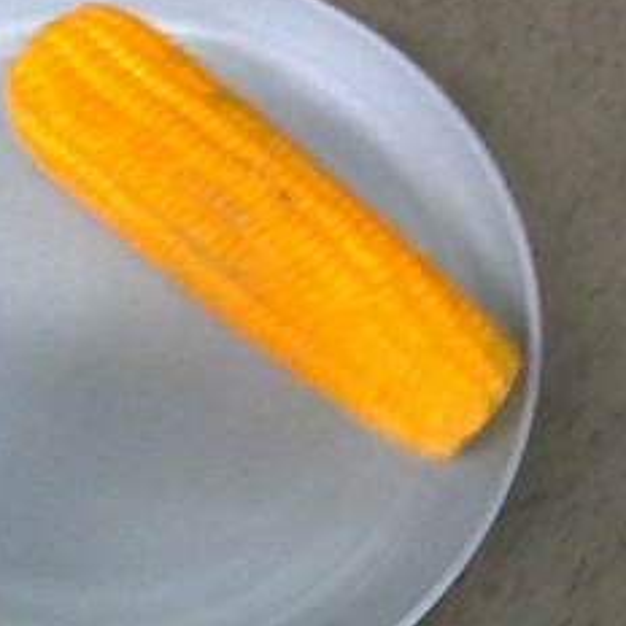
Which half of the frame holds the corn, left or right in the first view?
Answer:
Left.
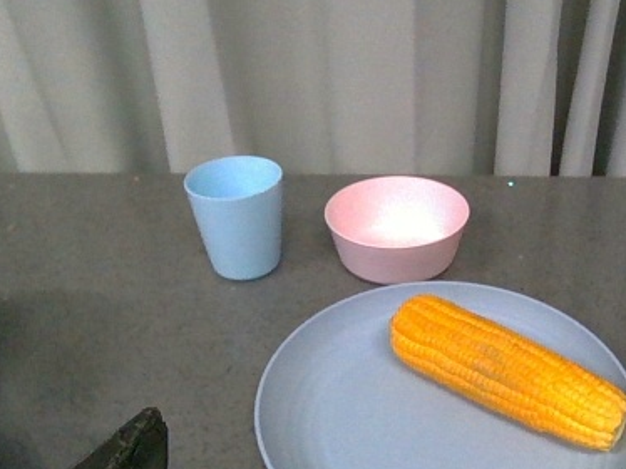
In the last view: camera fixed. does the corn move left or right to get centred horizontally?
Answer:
Left.
